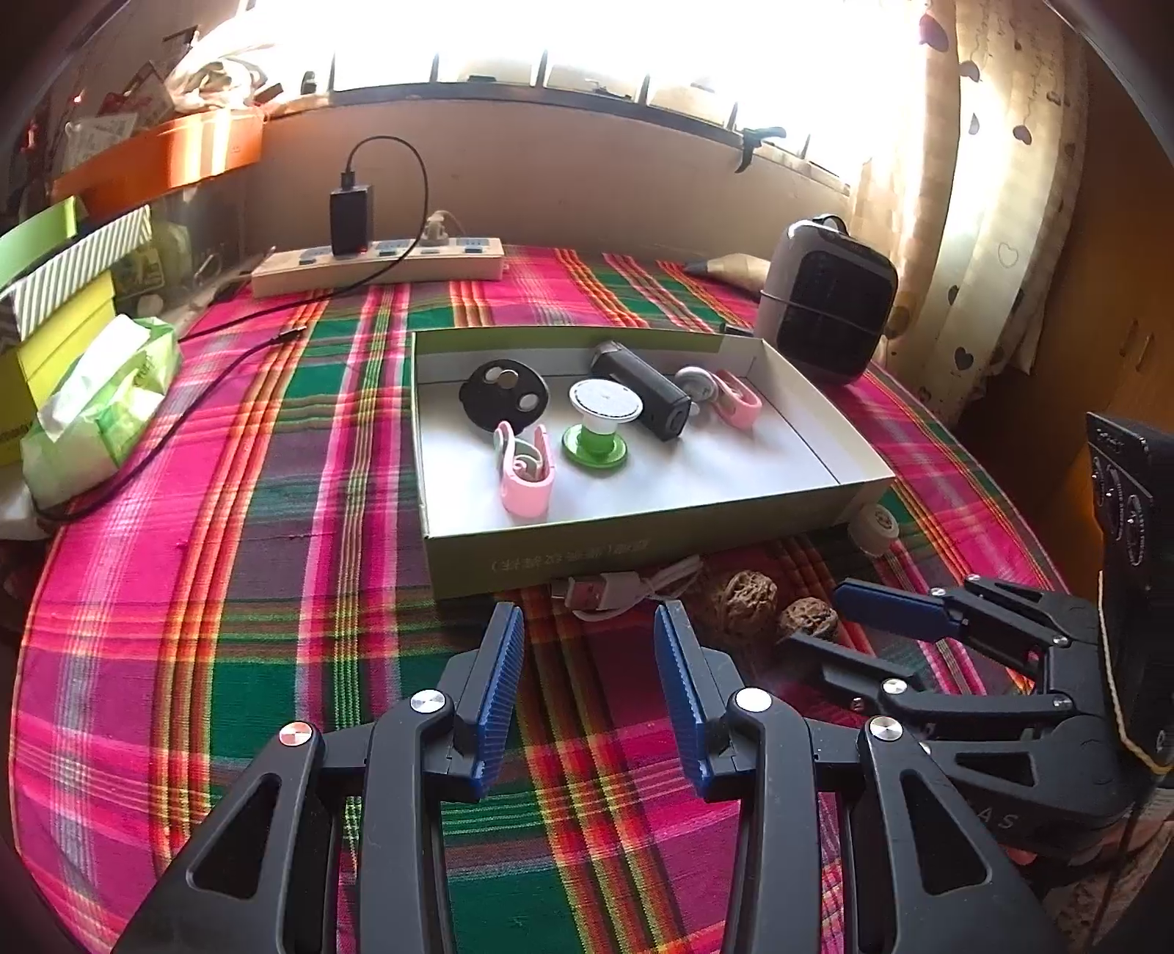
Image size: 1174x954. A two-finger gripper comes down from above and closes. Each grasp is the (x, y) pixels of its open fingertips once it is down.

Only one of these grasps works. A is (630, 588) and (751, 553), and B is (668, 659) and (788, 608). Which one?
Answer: B

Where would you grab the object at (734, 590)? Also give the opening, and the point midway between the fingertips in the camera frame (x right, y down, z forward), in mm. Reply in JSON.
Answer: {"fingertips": [[659, 652], [780, 590]], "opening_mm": 66, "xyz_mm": [54, 46, 165]}

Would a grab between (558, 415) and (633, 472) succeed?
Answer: Yes

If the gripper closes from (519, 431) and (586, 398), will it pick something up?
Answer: No

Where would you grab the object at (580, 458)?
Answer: [[542, 427], [648, 454]]

